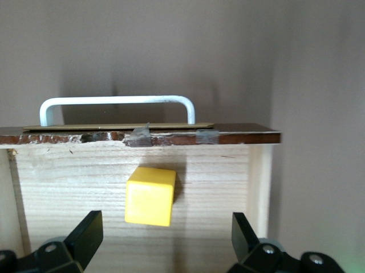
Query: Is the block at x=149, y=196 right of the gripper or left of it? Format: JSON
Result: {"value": "left"}
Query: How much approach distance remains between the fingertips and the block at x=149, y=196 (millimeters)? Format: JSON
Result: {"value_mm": 68}
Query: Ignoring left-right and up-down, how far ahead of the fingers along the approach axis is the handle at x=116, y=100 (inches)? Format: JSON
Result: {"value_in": 3.0}
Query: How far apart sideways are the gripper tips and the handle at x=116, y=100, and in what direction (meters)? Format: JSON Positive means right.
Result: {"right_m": -0.058}
